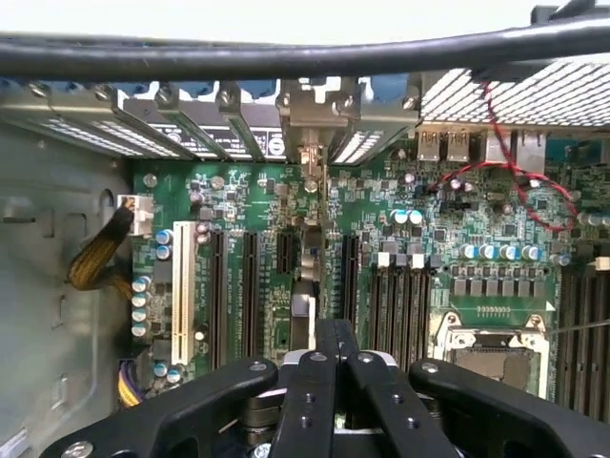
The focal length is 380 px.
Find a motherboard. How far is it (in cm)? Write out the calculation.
Pixel: (441, 271)
Endpoints: (133, 266), (565, 269)
Span in pixels = sqrt((565 - 133)**2 + (269 - 266)**2) = 432 px
Physical span ~ 27.6 cm
Distance from the camera = focal length * physical span / span in pixels = 380 * 27.6 / 432 = 24.3 cm
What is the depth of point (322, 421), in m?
0.079
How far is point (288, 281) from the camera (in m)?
0.239
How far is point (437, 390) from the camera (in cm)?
10.1
